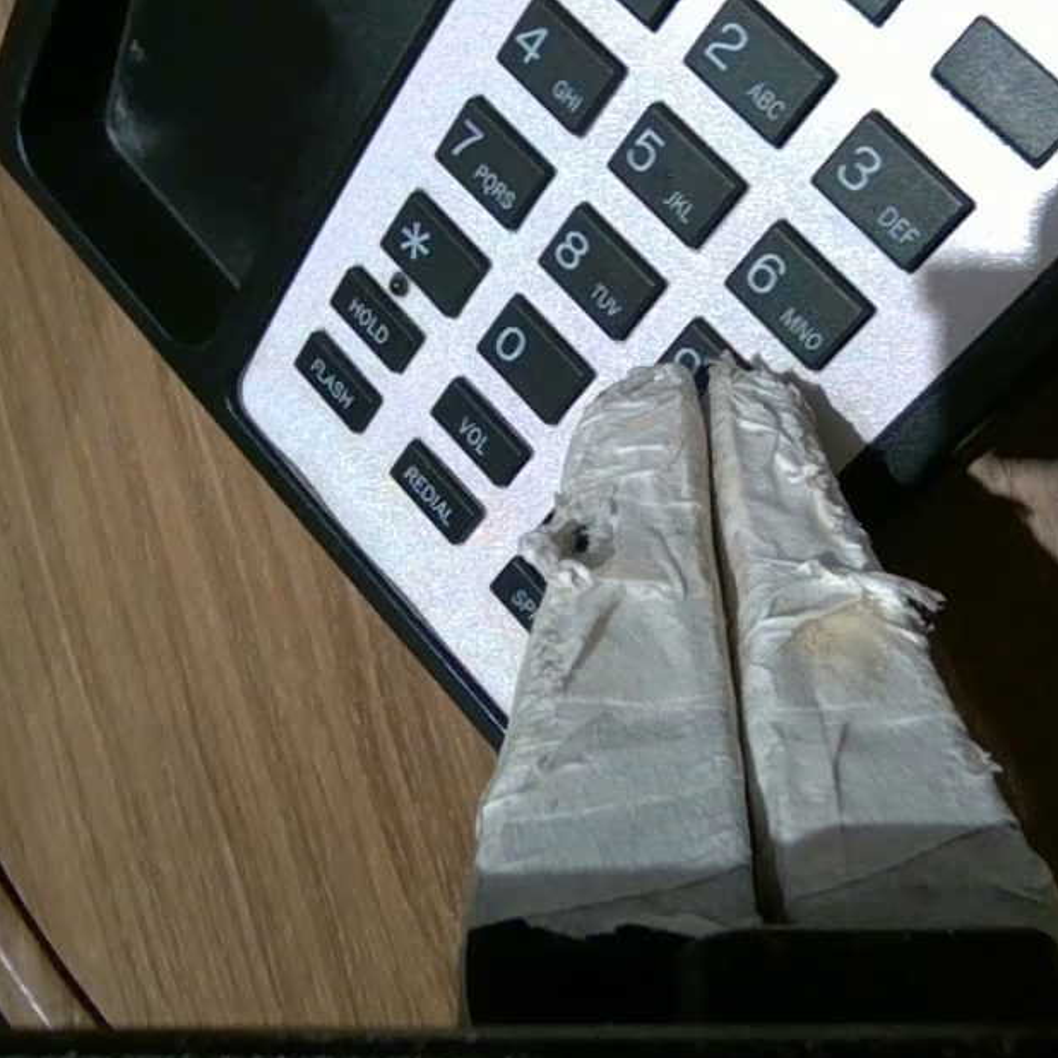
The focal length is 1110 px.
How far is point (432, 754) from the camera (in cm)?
19.7
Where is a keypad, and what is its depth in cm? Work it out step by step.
Pixel: (671, 170)
Opposite edges: (629, 130), (720, 218)
Apparent span = sqrt((720 - 629)**2 + (218 - 130)**2) = 127 px
True span ~ 1.4 cm
Depth = focal length * true span / apparent span = 1110 * 1.4 / 127 = 12.2 cm
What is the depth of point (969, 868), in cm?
6.6
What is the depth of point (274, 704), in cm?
21.0
